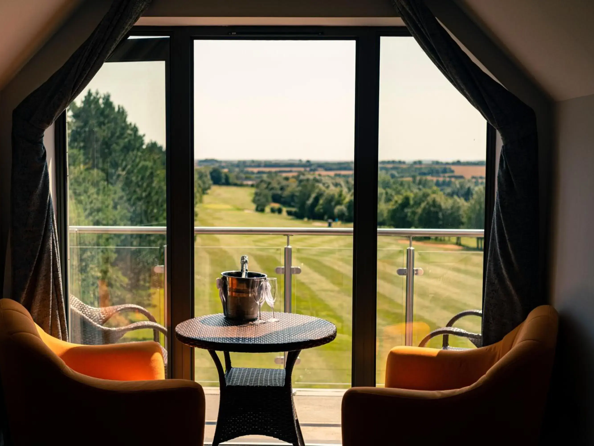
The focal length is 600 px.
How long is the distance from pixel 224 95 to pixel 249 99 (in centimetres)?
25

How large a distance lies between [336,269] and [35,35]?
7.11ft

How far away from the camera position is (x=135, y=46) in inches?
133

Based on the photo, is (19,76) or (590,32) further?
(19,76)

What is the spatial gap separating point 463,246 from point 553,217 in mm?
579

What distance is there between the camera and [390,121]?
3.39m

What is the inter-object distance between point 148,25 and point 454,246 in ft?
6.98

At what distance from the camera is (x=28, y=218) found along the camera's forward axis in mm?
3013

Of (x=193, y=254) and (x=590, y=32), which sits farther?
(x=193, y=254)

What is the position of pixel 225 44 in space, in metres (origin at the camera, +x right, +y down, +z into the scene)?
(-0.42, -1.04, 3.48)

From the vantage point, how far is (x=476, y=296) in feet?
11.3

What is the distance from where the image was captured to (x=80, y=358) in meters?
2.90

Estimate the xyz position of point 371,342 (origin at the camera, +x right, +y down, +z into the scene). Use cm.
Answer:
(43, 69, 344)

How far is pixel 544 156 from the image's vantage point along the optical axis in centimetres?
307

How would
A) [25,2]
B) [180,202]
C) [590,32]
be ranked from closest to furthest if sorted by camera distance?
[590,32], [25,2], [180,202]

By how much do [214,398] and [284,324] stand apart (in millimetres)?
1190

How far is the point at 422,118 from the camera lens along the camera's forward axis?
3.39m

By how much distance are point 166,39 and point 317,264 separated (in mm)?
1672

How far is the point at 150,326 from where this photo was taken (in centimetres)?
337

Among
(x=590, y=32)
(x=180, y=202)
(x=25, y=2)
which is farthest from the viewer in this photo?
(x=180, y=202)

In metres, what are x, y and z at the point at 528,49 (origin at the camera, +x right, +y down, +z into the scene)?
(1.08, -0.81, 2.79)

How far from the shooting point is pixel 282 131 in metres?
4.50

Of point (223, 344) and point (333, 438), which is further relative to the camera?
point (333, 438)
